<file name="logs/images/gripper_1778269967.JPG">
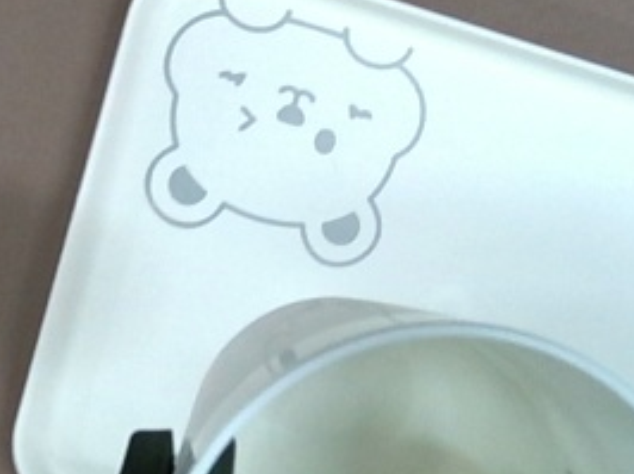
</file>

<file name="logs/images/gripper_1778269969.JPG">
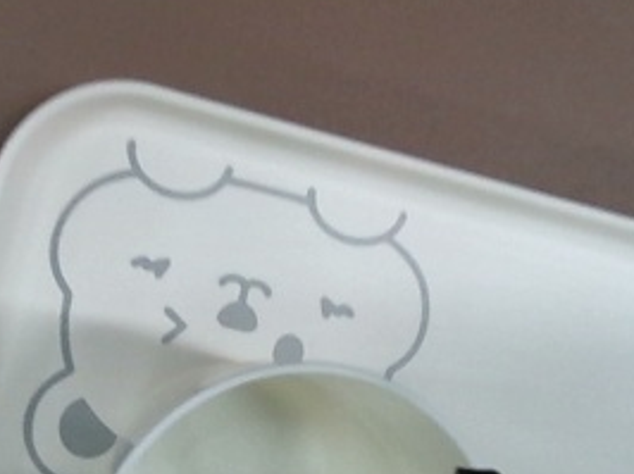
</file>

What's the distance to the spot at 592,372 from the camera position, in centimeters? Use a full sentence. The spot at 592,372 appears at a camera distance of 27.2 cm.
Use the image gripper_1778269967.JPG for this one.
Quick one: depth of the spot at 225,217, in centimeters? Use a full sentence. The spot at 225,217 lies at roughly 35.0 cm from the camera.
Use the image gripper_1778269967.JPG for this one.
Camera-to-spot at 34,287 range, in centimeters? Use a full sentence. The camera depth at the spot at 34,287 is 34.0 cm.
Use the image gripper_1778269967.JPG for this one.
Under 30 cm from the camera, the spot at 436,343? Yes.
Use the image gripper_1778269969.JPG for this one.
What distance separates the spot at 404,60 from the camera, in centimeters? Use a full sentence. The range from the camera to the spot at 404,60 is 26.1 cm.
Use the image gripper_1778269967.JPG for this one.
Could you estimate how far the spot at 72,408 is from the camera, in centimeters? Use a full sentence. The camera depth at the spot at 72,408 is 34.3 cm.
